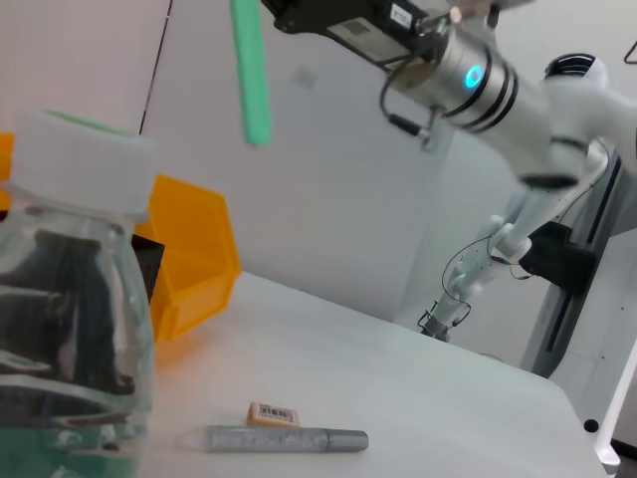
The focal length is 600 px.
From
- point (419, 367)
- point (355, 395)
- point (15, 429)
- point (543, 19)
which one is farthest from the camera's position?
point (543, 19)

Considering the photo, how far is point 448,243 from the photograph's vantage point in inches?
97.24

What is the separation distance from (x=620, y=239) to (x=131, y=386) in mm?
1969

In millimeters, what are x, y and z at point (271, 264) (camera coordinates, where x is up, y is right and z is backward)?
(-31, -55, -810)

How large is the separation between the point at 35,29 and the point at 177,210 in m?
0.221

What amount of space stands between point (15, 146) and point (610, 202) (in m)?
2.012

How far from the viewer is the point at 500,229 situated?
6.181ft

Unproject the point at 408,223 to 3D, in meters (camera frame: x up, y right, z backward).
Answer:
(0.023, 0.124, -0.780)

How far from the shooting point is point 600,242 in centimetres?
190.2

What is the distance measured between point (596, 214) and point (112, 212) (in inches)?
79.28

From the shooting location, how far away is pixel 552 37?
2364 millimetres

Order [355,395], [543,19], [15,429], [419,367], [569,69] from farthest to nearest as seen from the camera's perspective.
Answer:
[543,19], [569,69], [419,367], [355,395], [15,429]

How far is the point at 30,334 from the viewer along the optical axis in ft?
0.451

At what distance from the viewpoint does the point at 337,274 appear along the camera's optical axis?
31.52 inches

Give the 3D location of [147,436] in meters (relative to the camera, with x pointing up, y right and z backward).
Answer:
(-0.114, -0.096, -0.357)

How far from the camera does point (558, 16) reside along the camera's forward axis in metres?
2.353

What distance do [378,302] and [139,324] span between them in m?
0.669

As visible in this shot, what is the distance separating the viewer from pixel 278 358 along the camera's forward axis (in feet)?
1.734

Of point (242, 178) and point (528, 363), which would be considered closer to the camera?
point (242, 178)

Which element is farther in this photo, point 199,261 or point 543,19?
point 543,19

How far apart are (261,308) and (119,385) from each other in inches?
20.08

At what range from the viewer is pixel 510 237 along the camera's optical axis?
5.978ft

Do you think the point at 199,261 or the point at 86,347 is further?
the point at 199,261
